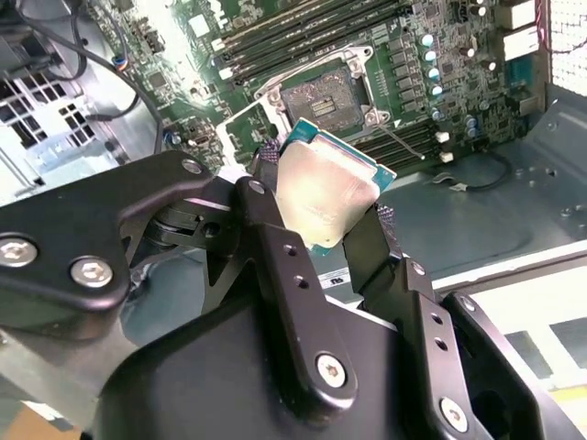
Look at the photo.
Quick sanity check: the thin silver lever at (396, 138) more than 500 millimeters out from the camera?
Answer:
No.
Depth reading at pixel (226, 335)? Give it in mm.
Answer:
Roughly 66 millimeters.
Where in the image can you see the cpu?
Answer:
(326, 197)
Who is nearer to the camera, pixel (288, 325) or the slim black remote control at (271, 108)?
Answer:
I don't see the slim black remote control anywhere in the frame.
